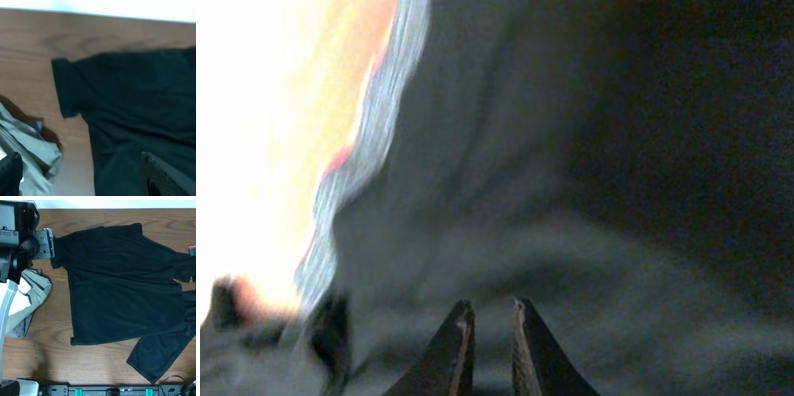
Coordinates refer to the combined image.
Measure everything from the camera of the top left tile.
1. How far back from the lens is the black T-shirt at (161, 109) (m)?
around 0.443 m
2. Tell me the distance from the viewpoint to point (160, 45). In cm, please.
around 49.4 cm
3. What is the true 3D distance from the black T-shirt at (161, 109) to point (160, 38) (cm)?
around 19.9 cm
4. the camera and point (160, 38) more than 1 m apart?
nope
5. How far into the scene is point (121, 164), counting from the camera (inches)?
around 15.4 in
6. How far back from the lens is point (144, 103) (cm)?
around 44.0 cm
